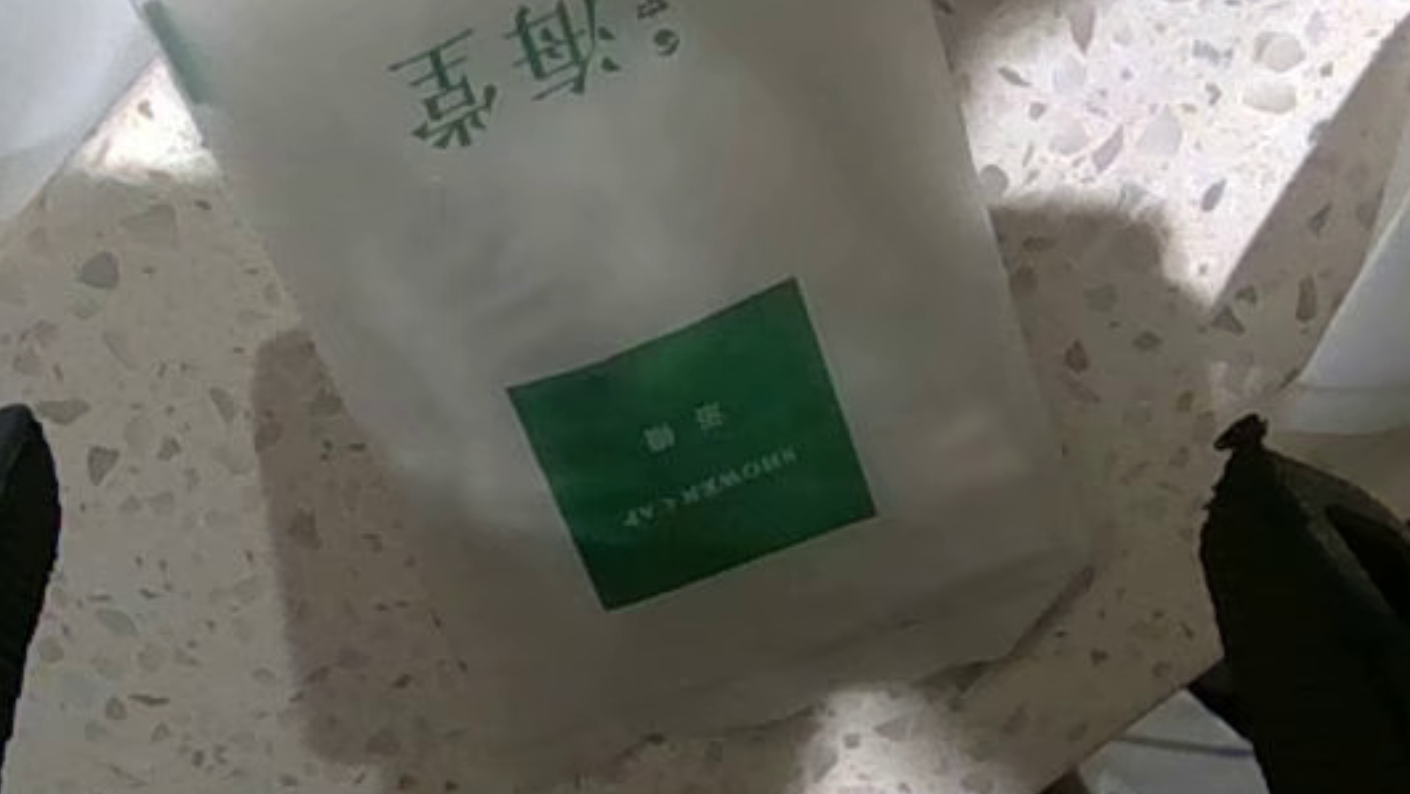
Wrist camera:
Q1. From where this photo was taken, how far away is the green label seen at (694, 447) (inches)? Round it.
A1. ~7 inches

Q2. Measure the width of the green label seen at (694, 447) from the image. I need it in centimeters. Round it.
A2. ~3 centimeters

